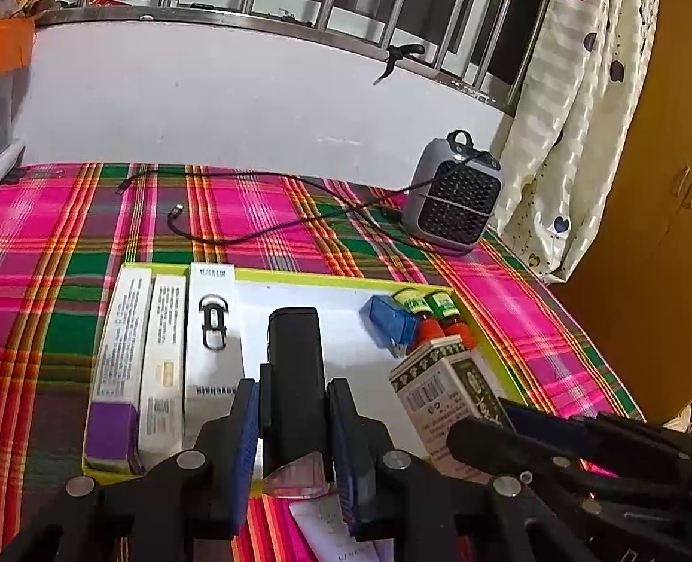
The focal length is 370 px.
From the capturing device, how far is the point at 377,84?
0.658 metres

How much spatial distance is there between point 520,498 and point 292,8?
2.471 feet

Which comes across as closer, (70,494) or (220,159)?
(70,494)

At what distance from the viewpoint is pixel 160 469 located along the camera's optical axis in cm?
7.1

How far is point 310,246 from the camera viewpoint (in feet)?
1.223

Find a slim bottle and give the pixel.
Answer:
(295, 364)

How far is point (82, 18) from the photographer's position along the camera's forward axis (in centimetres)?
35.3

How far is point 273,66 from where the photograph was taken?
558 millimetres

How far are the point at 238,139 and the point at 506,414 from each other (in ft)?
2.044

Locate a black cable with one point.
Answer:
(241,239)

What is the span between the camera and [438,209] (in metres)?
0.436

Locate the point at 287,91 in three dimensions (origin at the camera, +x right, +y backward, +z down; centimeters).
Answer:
(-9.5, -59.9, -34.6)

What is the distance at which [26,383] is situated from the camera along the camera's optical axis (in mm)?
153

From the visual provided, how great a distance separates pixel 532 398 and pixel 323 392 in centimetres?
26.7

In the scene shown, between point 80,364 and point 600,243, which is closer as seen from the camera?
point 80,364

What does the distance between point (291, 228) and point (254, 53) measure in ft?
1.224

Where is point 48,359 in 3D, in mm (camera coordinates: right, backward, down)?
(-187, -173, 49)

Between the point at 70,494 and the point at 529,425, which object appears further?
the point at 529,425

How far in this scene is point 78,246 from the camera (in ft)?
0.864
